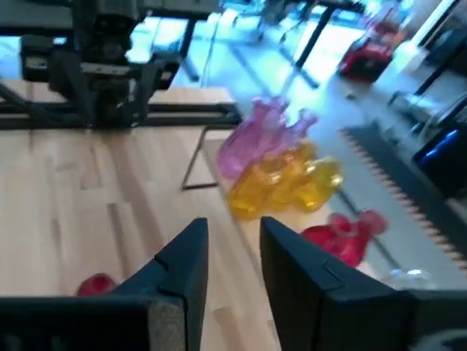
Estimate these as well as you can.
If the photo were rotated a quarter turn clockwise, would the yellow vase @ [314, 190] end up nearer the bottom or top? bottom
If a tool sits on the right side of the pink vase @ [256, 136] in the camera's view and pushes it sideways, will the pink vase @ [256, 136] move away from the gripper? no
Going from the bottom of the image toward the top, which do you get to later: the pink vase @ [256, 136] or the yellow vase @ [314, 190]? the pink vase
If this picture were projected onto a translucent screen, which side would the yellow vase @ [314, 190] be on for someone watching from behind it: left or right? left
